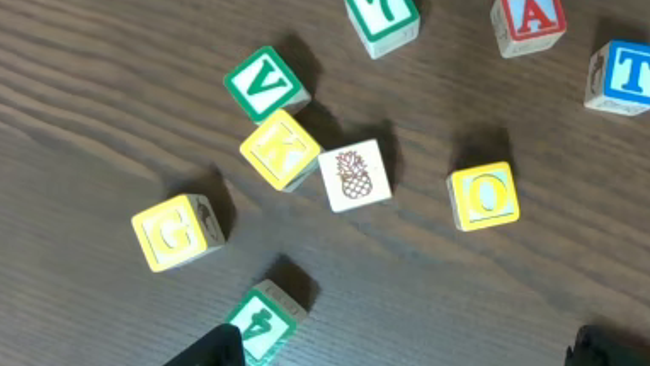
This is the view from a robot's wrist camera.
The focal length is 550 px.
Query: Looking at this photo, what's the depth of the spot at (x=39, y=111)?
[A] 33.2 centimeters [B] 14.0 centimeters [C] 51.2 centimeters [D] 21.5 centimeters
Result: [A] 33.2 centimeters
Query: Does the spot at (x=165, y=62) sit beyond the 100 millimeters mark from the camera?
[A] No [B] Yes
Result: [B] Yes
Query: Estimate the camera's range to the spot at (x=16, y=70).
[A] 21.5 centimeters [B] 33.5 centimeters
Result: [B] 33.5 centimeters
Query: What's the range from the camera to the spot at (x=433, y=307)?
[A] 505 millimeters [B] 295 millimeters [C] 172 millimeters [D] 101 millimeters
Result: [B] 295 millimeters
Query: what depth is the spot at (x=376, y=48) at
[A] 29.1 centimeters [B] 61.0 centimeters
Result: [A] 29.1 centimeters
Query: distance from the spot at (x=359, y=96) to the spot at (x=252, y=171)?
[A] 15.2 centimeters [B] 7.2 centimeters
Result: [B] 7.2 centimeters
